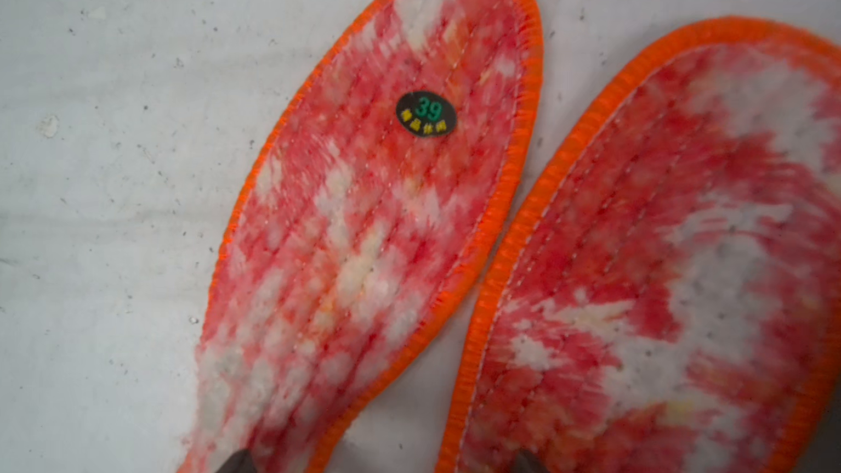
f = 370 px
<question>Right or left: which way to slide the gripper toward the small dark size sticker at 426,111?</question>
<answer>Right.</answer>
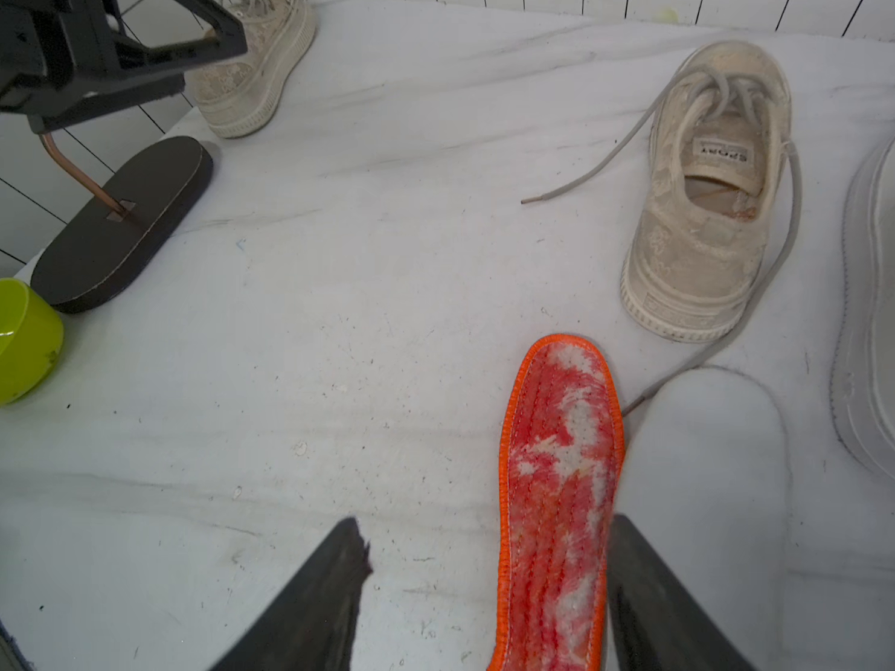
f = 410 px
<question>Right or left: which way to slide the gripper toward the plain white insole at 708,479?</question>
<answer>Right.</answer>
